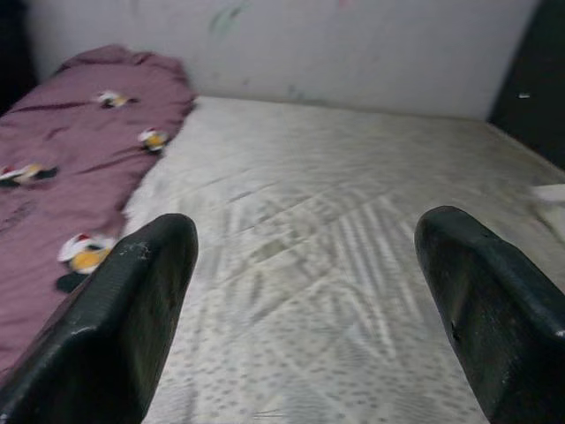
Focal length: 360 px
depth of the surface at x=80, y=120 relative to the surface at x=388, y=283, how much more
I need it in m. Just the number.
0.380
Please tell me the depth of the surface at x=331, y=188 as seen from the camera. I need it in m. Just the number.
0.896
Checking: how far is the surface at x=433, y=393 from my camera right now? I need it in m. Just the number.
0.464
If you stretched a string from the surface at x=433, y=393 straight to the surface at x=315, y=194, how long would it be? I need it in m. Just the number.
0.498
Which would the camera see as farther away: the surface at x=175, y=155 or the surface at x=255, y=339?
surface at x=175, y=155
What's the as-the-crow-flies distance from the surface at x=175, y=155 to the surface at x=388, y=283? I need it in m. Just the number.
0.645
